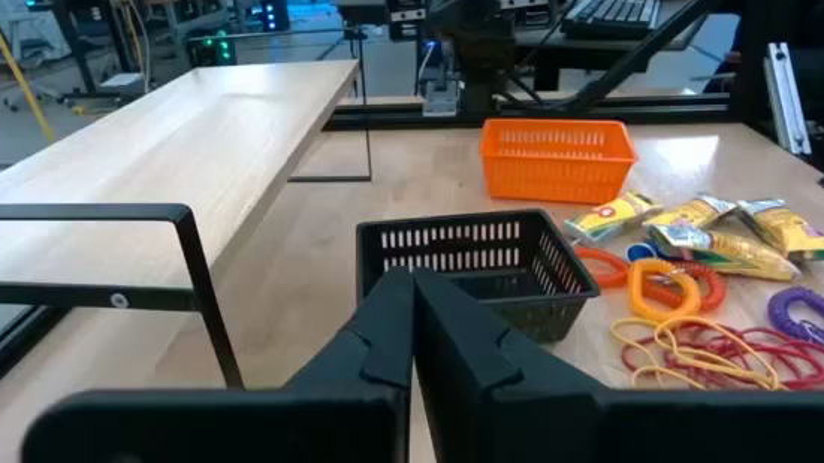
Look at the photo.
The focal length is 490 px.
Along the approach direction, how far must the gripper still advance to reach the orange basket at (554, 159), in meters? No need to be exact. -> That'd be 0.38 m.
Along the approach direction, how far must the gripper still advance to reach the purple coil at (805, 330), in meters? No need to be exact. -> That'd be 0.18 m.
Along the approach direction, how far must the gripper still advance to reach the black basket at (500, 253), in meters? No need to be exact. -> That'd be 0.27 m.
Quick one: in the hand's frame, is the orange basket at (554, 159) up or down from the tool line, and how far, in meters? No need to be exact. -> Move 0.07 m down.
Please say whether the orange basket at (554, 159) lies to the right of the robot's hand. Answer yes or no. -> Yes
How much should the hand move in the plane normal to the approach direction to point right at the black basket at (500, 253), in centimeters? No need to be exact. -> Move the gripper 11 cm right and 13 cm down.
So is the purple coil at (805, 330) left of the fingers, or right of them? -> Right, no doubt.
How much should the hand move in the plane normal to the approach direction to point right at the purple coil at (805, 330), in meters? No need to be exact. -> The sideways and vertical offset from the gripper's axis to the purple coil at (805, 330) is 0.29 m right and 0.14 m down.
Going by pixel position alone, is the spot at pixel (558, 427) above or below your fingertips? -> In the image, the spot at pixel (558, 427) is below the fingertips.
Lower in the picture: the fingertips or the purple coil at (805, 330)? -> The purple coil at (805, 330) is lower in the picture.
